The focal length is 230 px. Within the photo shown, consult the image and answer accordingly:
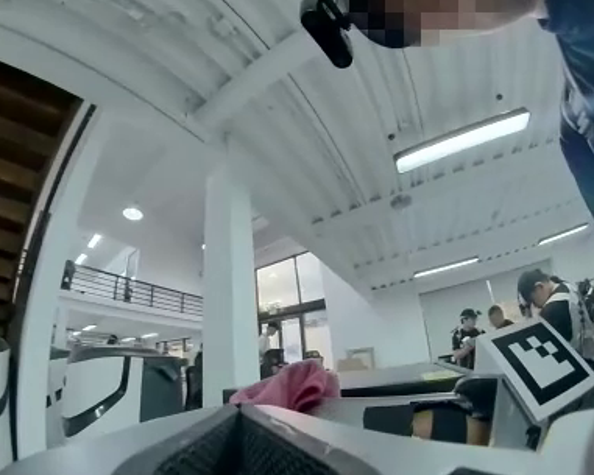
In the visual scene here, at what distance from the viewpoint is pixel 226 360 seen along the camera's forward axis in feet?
3.452

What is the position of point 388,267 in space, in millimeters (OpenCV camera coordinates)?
(1743, 512, 4494)

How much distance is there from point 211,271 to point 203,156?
2.886 ft

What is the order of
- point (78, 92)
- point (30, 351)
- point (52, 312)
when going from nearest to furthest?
point (30, 351) → point (52, 312) → point (78, 92)

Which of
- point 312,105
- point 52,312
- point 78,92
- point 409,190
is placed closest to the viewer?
point 52,312

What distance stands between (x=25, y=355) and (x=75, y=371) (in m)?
0.459

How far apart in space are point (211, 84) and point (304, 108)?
2.267ft

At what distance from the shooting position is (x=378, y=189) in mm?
2736

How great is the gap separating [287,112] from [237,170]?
58.8cm

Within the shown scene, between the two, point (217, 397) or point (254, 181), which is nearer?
point (217, 397)

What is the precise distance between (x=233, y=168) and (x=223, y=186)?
0.177 meters

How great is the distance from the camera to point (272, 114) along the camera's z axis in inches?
70.20

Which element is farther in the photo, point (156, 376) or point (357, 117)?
point (357, 117)

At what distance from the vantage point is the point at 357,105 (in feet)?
5.958

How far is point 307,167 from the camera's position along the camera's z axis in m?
2.329

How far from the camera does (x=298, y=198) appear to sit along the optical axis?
2.702 metres

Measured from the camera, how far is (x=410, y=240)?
3.913 meters

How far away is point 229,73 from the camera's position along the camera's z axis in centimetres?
142.6

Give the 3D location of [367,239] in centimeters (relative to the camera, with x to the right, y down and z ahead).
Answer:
(107.1, 0.8, 371.7)

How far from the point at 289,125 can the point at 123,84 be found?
3.983ft

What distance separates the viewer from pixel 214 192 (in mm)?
1658

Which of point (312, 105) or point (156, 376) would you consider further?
point (312, 105)

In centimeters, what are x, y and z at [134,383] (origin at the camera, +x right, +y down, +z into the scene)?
(-83.7, 76.3, 88.5)
